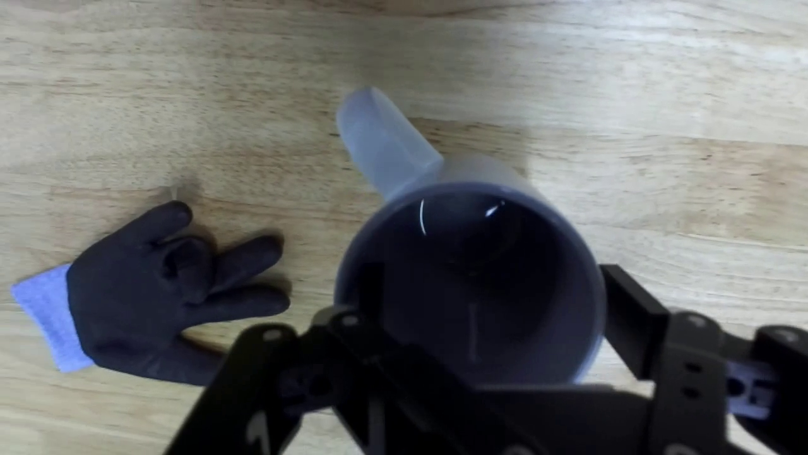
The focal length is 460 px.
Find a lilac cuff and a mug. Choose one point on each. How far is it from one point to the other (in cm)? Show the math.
Lilac cuff: at (54, 313), depth ≈ 31.4 cm
Mug: at (479, 253), depth ≈ 25.5 cm
Gap across the image ≈ 28.2 cm
Depth gap = 31.4 - 25.5 = 5.9 cm
Total distance = √(gap across the image² + depth gap²) = √(28.2² + 5.9²) = 28.8 cm
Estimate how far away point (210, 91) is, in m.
0.261
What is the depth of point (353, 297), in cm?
14.2
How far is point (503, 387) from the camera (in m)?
0.100
